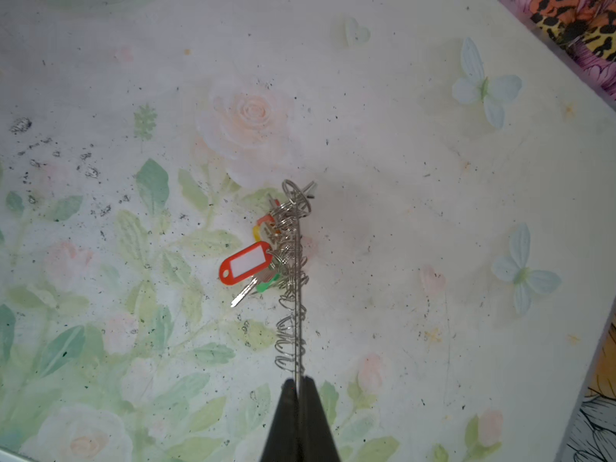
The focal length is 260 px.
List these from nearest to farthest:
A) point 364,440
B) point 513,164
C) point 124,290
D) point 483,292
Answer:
point 124,290 < point 364,440 < point 483,292 < point 513,164

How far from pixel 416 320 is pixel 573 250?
0.885ft

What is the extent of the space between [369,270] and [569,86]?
15.82 inches

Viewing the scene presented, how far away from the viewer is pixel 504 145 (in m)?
0.37

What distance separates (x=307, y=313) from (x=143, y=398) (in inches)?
7.16

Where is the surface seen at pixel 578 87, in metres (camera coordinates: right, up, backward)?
(0.398, 0.196, -0.409)

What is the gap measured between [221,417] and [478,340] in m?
0.33

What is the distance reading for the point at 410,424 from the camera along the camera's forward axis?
0.31m

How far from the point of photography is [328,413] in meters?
0.29

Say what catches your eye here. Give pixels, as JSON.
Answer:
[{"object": "large flat grey metal keyring", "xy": [297, 320]}]

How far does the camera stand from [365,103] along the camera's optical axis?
1.063 feet

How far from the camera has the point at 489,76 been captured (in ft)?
1.22

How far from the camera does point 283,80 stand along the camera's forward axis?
30.1 cm

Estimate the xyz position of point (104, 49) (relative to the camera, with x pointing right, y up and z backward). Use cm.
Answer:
(-20.3, 16.8, -25.9)

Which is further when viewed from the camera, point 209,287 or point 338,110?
point 338,110

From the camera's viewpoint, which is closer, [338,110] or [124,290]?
[124,290]

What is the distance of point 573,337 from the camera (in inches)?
14.97

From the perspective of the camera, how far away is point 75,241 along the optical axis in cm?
24.1
